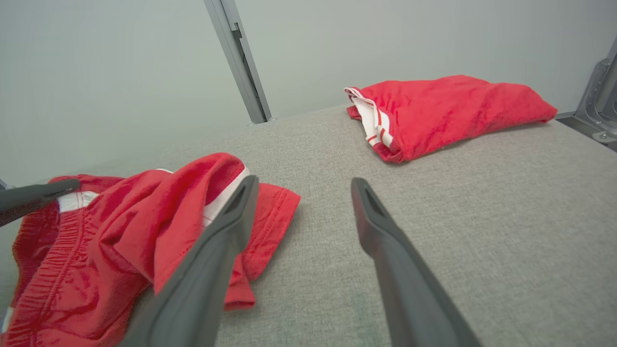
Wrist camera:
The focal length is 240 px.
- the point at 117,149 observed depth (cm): 75
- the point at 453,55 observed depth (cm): 63
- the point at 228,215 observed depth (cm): 8
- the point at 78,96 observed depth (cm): 64
